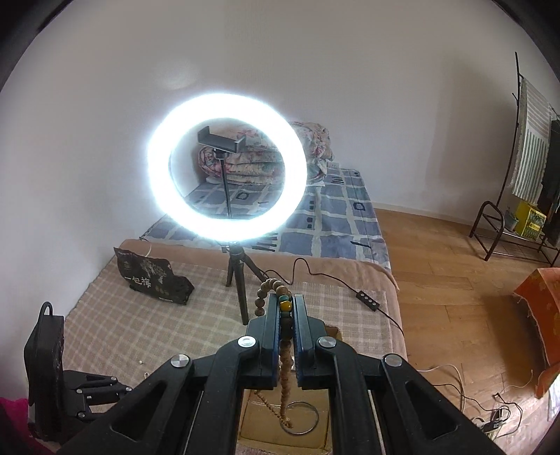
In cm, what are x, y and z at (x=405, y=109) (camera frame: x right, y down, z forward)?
(88.4, -95.7, 112.3)

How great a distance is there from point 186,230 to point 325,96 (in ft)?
4.136

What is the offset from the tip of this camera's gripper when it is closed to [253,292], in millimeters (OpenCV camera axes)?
(-75, 93, 431)

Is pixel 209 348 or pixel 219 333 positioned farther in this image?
pixel 219 333

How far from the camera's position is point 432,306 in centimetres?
84.7

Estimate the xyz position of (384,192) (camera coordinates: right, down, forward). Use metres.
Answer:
(0.830, -0.408, 1.561)

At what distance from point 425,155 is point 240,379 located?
180.1 cm

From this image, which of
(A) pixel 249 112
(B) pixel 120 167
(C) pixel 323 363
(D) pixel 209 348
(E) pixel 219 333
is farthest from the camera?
(B) pixel 120 167

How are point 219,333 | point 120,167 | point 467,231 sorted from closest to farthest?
point 219,333 < point 120,167 < point 467,231

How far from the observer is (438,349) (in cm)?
66.2

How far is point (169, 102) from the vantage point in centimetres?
78.7

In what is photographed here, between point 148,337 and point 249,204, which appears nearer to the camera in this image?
point 148,337

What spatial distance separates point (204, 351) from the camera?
0.413 meters

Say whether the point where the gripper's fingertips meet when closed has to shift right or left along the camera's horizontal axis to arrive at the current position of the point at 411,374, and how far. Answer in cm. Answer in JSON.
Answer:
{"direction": "right", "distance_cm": 4.2}

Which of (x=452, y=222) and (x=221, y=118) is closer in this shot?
(x=221, y=118)

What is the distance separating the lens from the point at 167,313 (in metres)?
0.489

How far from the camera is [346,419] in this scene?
40 millimetres

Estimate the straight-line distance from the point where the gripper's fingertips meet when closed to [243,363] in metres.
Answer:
0.063

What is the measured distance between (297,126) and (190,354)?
1157 millimetres

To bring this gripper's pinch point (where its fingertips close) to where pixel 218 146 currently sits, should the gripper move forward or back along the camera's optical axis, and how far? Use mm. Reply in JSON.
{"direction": "forward", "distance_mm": 141}

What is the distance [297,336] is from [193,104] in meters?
0.287

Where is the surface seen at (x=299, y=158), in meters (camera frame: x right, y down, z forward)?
(0.025, -0.119, 0.285)

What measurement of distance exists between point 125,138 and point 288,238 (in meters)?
0.771

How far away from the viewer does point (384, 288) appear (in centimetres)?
55.8

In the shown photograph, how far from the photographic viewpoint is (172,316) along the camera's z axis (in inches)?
19.05

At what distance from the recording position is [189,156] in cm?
109.5

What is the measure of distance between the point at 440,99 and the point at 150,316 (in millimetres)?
2021
